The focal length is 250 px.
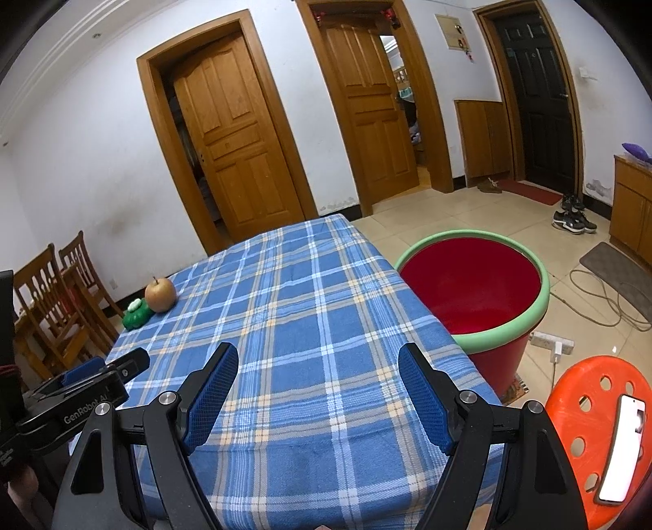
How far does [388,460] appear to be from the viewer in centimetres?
14.1

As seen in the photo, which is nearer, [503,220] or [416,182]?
[503,220]

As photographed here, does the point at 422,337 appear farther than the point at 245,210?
No

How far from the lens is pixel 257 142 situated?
6.057ft

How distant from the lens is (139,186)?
5.070ft

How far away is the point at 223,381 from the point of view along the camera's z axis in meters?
0.097

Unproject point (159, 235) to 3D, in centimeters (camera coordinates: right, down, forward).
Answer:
(-135.3, -36.8, 178.6)

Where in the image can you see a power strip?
[553,342]

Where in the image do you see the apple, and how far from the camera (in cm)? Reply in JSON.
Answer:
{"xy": [159, 294], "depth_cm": 41.1}

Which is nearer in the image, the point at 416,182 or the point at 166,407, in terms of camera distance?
the point at 166,407

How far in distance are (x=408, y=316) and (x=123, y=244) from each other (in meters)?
2.398

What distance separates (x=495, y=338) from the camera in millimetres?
204

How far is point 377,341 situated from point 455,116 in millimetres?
2449

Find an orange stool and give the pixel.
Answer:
[598,432]

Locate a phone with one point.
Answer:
(622,449)

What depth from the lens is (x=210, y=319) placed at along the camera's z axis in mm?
364

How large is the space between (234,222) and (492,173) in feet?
8.848

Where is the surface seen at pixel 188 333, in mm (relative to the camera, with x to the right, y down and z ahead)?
(-206, 85, 348)

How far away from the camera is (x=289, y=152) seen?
5.668 ft

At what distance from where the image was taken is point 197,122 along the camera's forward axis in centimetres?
175.1

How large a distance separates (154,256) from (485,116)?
3378 millimetres
